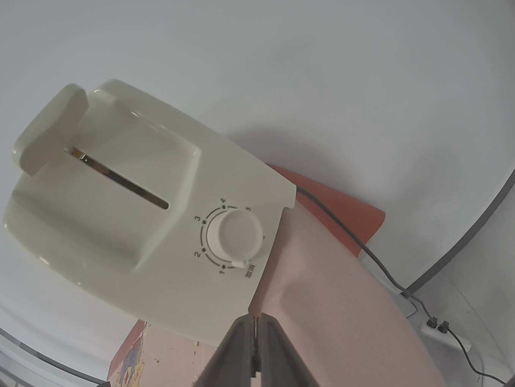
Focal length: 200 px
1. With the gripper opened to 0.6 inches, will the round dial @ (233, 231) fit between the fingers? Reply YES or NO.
NO
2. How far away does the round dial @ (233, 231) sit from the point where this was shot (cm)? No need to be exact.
It's roughly 10 centimeters from the lens.
